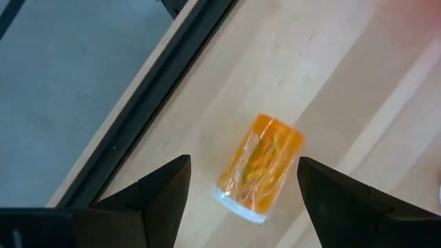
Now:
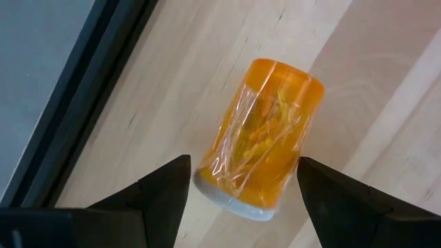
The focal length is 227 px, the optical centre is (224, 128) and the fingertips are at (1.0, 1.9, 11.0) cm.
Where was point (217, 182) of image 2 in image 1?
[229, 193]
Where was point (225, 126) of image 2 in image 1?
[237, 157]
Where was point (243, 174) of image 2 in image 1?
[247, 189]
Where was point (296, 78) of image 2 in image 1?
[286, 130]
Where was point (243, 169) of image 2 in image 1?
[247, 186]
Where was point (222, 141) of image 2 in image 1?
[235, 167]
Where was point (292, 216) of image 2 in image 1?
[278, 223]
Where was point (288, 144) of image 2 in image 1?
[278, 173]
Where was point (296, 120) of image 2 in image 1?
[284, 158]
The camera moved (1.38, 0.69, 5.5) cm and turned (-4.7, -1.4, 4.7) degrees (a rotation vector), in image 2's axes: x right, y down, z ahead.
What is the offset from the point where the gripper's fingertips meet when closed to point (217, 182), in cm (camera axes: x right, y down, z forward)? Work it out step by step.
Match in image 1: (229, 193)
Lens distortion: small
Corrected for the turn = (229, 193) rotated by (4.7, 1.4, -4.7) degrees = (239, 173)
Disparity in x = 239 - 217 = 22 px
Pixels from centre = 239 - 224 = 15 px
Depth = (focal length × move right - pixels from centre × move ahead) / disparity = (227 × 1.38 - 15 × 5.5) / 22 = (313.26 - 82.5) / 22 = 230.76 / 22 = 10.5 cm
Right of the camera = (x - centre x) × depth / focal length = (217 - 224) × 10.5 / 227 = -0.3 cm
Down from the camera = (y - centre y) × depth / focal length = (182 - 128) × 10.5 / 227 = 2.5 cm
Offset = (right, down, depth) - fingertips = (-0.3, 2.5, 10.5) - (1.0, 1.9, 11.0) = (-1.3, 0.6, -0.5) cm
Would the fingertips close on that exact spot? yes
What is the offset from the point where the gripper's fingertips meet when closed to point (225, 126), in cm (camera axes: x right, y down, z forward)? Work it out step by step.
Match in image 1: (237, 157)
Lens distortion: small
Corrected for the turn = (237, 157) rotated by (4.7, 1.4, -4.7) degrees = (244, 137)
Disparity in x = 244 - 225 = 19 px
Pixels from centre = 244 - 224 = 20 px
Depth = (focal length × move right - pixels from centre × move ahead) / disparity = (227 × 1.38 - 20 × 5.5) / 19 = (313.26 - 110) / 19 = 203.26 / 19 = 10.7 cm
Right of the camera = (x - centre x) × depth / focal length = (225 - 224) × 10.7 / 227 = 0.0 cm
Down from the camera = (y - centre y) × depth / focal length = (126 - 128) × 10.7 / 227 = -0.1 cm
Offset = (right, down, depth) - fingertips = (0.0, -0.1, 10.7) - (1.0, 1.9, 11.0) = (-1.0, -2.0, -0.3) cm
Would the fingertips close on that exact spot? no
